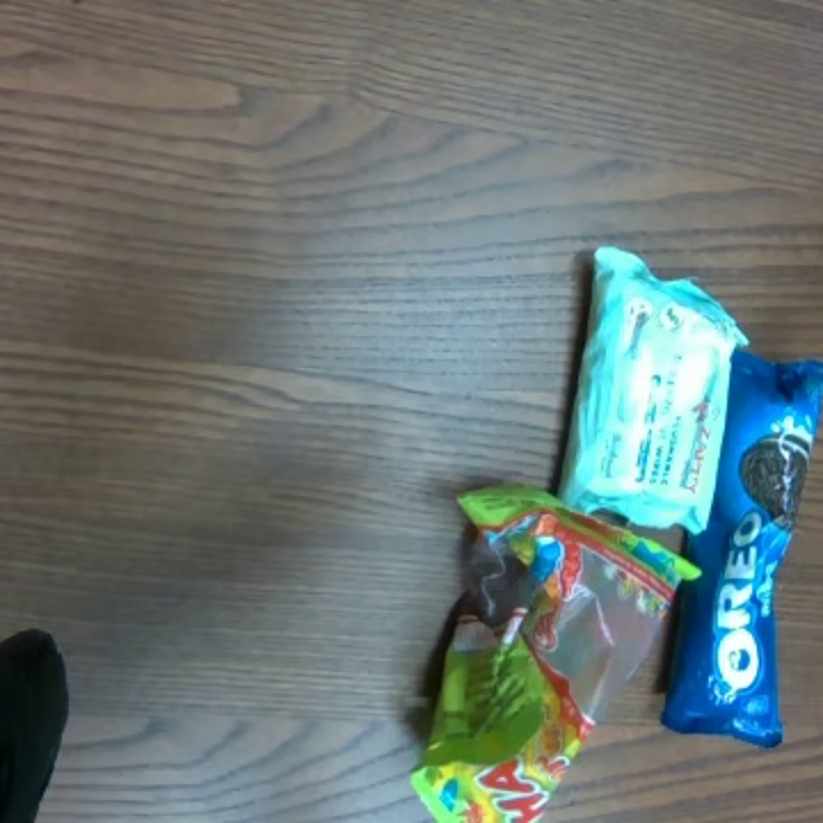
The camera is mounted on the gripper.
<question>How much does the wrist need to advance for the fingertips to be even with the Oreo pack near (750, 561)?
Options: 212 mm | 113 mm</question>
<answer>212 mm</answer>
<question>Is the Oreo pack near (750, 561) to your left, gripper-wise?
Options: Yes | No</question>
<answer>No</answer>
